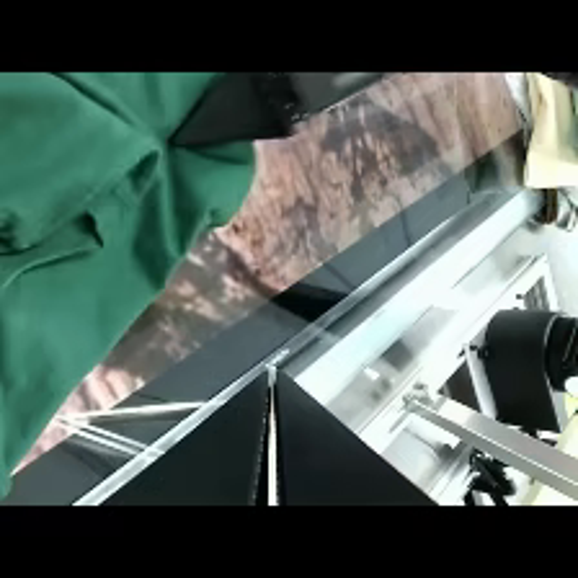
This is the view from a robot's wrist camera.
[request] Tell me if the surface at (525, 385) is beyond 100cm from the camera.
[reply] No
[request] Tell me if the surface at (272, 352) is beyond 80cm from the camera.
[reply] No
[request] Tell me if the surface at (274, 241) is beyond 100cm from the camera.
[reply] No
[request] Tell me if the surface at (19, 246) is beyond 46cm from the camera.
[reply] No
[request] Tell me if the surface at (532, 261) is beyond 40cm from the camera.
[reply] Yes
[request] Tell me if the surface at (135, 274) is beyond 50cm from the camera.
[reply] No
